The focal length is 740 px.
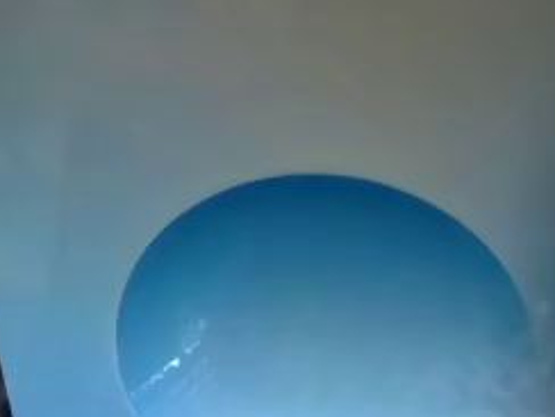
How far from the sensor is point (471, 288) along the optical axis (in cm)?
7.4

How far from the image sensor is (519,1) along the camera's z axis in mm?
63

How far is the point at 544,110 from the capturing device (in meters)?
0.07

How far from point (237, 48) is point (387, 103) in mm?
14

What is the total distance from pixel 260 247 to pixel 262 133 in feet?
0.04

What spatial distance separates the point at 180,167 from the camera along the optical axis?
0.239 ft

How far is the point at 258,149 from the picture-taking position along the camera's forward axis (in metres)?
0.07

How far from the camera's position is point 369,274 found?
75 millimetres

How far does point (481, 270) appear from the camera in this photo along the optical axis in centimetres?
7.3

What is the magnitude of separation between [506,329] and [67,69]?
5.0 cm

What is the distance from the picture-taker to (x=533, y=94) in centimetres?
6.6

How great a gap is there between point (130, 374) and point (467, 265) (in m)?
0.04

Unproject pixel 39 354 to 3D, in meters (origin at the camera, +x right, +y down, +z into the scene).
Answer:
(-0.026, 0.016, 0.081)

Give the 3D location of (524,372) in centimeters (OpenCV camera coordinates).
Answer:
(2.6, 1.7, 7.6)

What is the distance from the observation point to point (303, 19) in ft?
0.22

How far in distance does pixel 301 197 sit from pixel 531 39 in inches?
1.00

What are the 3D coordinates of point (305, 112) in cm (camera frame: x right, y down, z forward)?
(0.3, -0.9, 6.9)
